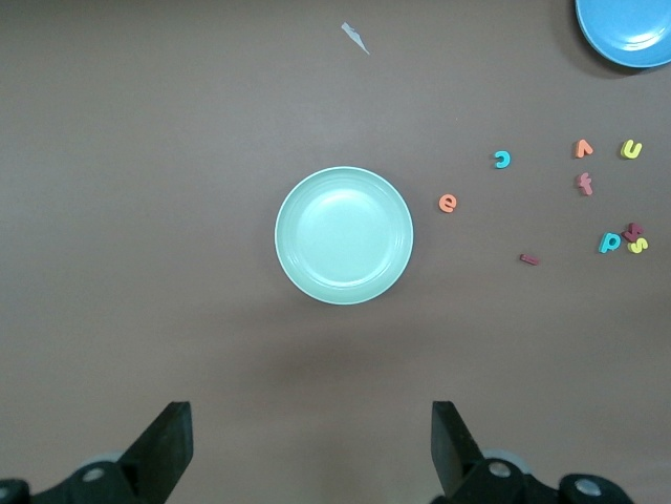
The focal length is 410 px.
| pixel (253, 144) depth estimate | 58.5 centimetres |
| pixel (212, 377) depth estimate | 63.0 centimetres |
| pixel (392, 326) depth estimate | 62.5 centimetres |
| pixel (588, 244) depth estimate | 61.5 centimetres |
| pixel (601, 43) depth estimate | 56.8 centimetres |
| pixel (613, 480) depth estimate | 66.6 centimetres |
